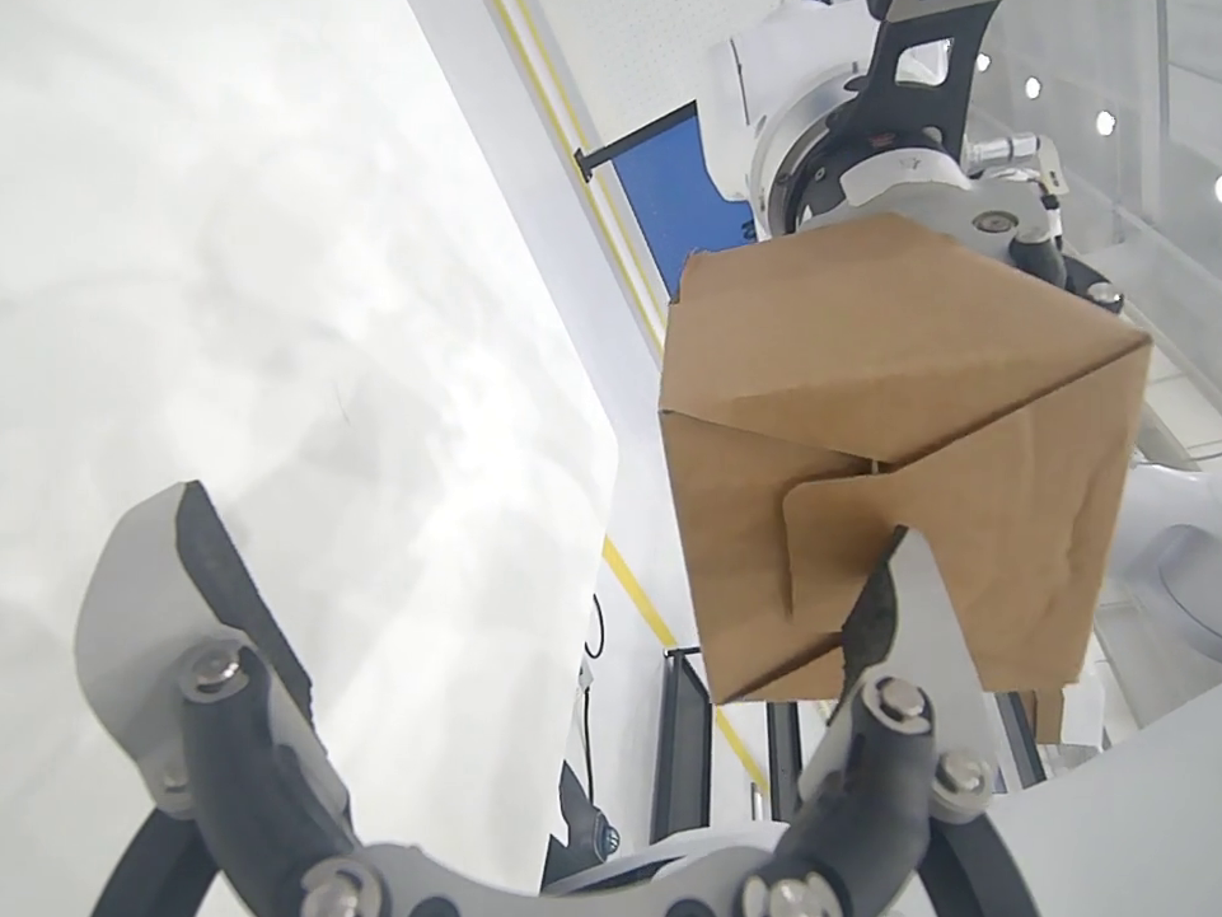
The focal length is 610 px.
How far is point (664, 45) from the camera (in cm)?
240.8
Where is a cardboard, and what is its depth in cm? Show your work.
Location: (856, 379)
Opposite edges: (668, 465), (1132, 445)
Span in pixels = √((1132 − 668)² + (465 − 445)²) = 464 px
Physical span ≈ 8.3 cm
Distance = focal length × physical span ÷ span in pixels = 610 × 8.3 ÷ 464 = 10.9 cm
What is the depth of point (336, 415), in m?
0.320
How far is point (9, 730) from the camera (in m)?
0.168
